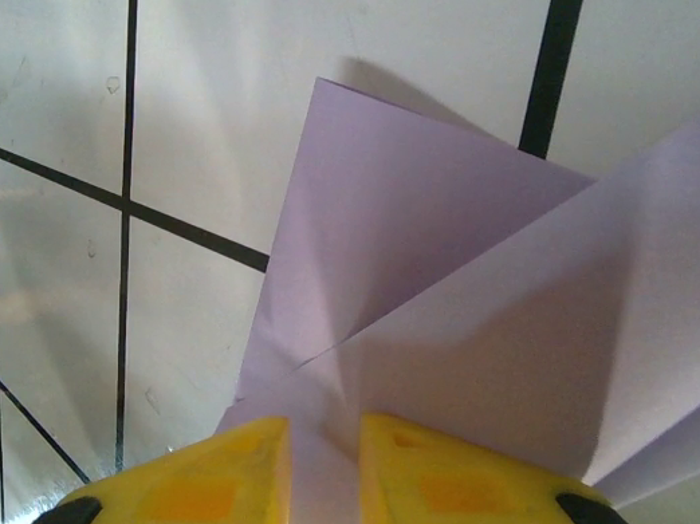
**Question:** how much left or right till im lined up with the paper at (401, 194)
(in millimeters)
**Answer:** 12 mm right.

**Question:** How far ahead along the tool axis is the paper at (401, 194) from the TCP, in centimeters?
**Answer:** About 0.9 cm, forward only.

